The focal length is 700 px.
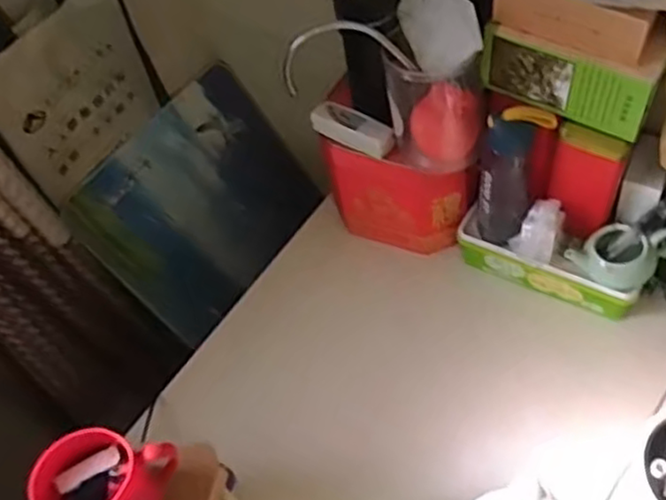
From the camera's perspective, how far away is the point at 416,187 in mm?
910

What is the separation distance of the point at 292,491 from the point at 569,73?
1.905 ft

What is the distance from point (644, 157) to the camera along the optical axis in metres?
0.84

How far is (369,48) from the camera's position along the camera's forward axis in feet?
2.67

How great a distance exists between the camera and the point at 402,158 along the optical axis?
2.906 ft

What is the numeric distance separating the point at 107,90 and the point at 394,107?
0.48 metres

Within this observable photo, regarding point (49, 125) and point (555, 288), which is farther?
point (49, 125)

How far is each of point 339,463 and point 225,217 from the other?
1.834 ft

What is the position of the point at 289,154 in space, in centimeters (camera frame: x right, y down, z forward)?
(-7.3, -18.5, 138.5)

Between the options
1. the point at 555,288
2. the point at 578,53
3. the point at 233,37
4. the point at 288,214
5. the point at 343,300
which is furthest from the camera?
the point at 288,214

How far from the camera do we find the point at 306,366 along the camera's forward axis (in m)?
0.97

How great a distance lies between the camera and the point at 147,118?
3.888ft

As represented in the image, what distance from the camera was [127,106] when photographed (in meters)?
1.16

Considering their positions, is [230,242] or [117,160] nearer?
[117,160]

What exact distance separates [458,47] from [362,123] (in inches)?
6.73

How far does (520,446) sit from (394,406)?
0.17 meters

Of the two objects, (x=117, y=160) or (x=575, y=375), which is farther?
(x=117, y=160)

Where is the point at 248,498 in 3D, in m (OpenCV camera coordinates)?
(-0.088, 0.283, 0.858)

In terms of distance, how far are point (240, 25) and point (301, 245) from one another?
1.514 feet

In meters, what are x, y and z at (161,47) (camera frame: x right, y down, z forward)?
(-0.259, -0.322, 1.177)

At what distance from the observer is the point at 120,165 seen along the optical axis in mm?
1150

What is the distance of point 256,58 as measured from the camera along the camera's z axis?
4.284ft

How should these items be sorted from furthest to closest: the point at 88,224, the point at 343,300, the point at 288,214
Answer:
1. the point at 288,214
2. the point at 88,224
3. the point at 343,300
